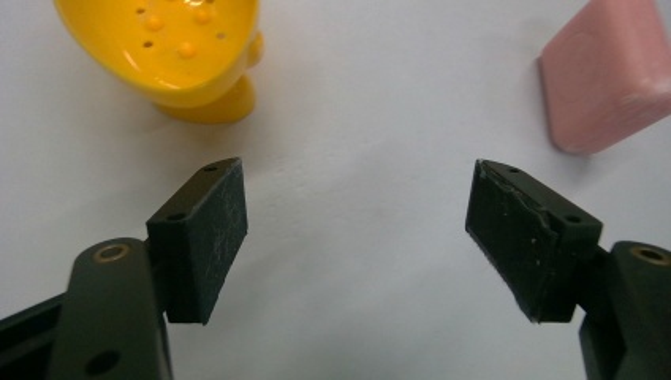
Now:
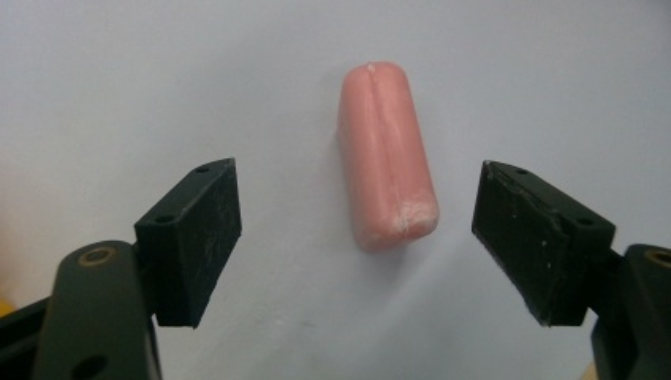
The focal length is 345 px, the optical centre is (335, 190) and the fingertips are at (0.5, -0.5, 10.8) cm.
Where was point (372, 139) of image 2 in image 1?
[632, 27]
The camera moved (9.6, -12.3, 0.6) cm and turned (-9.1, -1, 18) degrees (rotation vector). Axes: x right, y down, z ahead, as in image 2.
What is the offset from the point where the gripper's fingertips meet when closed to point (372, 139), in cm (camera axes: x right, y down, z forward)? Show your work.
Same point in image 1: (632, 27)
Lens distortion: small
Without the rotation = (632, 27) rotated by (9.1, 1, -18) degrees = (596, -150)
Disparity in y = -150 - 139 = -289 px
Pixels from centre = -150 - 190 = -340 px
Depth = (focal length · move down - pixels from centre · move ahead) / disparity = (345 · (-12.3) - (-340) · 0.6) / (-289) = (-4243.5 - (-204)) / (-289) = -4039.5 / (-289) = 14.0 cm
Right of the camera = (x - centre x) · depth / focal length = (372 - 335) · 14.0 / 345 = 1.5 cm
Down from the camera = (y - centre y) · depth / focal length = (139 - 190) · 14.0 / 345 = -2.1 cm
Offset = (right, down, depth) - fingertips = (1.5, -2.1, 14.0) - (0.5, -0.5, 10.8) = (1.0, -1.6, 3.2) cm
If I closed now, would that point be between the fingertips? no
